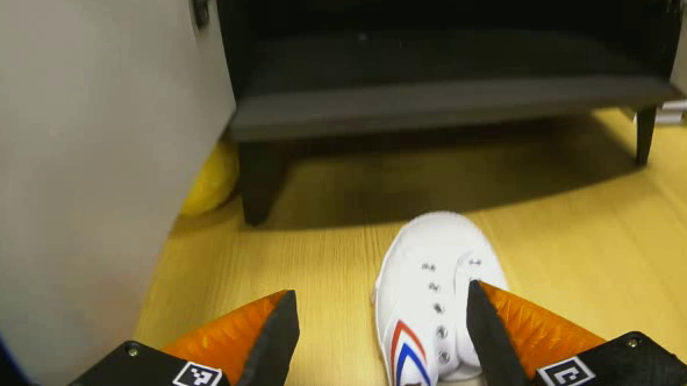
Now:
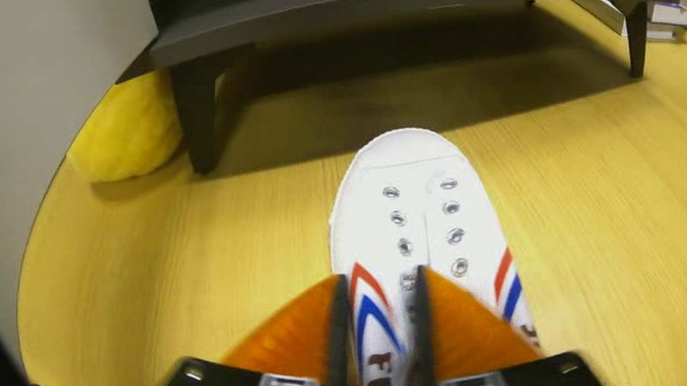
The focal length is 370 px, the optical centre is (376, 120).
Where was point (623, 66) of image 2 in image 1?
[630, 154]
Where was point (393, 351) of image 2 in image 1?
[423, 381]
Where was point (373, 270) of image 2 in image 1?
[412, 325]
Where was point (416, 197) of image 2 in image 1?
[448, 271]
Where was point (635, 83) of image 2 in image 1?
[638, 171]
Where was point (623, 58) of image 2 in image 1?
[631, 147]
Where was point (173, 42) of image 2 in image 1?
[251, 123]
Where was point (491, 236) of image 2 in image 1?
hidden
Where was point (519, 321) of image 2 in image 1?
hidden
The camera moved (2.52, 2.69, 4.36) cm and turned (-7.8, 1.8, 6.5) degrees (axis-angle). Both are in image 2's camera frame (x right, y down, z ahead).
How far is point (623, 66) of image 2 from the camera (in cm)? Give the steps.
Match in image 1: (630, 154)
Lens distortion: too large to triangulate
Estimated depth ≈ 31.6 cm
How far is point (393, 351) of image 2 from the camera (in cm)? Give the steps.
Match in image 1: (423, 381)
Lens distortion: too large to triangulate
Estimated depth ≈ 10.4 cm
